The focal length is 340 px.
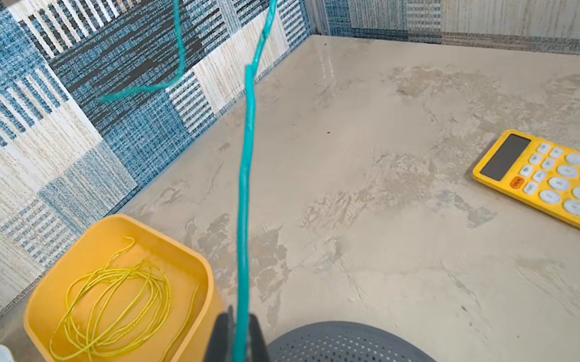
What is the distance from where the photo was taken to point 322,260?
0.418 meters

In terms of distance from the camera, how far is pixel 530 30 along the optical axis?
0.599m

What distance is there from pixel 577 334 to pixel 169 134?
59.7cm

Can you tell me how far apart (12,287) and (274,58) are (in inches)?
25.88

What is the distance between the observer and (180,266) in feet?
1.432

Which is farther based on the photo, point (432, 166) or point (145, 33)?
point (145, 33)

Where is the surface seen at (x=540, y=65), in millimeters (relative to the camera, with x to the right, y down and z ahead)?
(361, -163, 538)

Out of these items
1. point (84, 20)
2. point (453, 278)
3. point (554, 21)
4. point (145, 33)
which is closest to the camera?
point (453, 278)

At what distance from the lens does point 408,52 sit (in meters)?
0.650

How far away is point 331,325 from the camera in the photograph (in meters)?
0.301

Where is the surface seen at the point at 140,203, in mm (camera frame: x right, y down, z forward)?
(-265, 36, 564)

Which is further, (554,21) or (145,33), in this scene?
(554,21)

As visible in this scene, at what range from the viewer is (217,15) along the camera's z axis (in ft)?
2.067

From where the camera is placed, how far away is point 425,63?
2.022 feet

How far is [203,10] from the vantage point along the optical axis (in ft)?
1.981

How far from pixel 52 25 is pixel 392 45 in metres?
0.603

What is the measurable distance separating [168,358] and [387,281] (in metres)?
0.252

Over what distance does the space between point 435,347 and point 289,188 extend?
244mm

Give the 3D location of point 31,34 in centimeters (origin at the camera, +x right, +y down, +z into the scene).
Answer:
(-36.9, -19.5, 41.3)

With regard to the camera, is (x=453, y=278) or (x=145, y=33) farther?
(x=145, y=33)

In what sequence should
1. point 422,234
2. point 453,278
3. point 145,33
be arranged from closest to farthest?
1. point 453,278
2. point 422,234
3. point 145,33

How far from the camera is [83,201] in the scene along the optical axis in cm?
54.7

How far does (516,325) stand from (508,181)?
0.474 feet
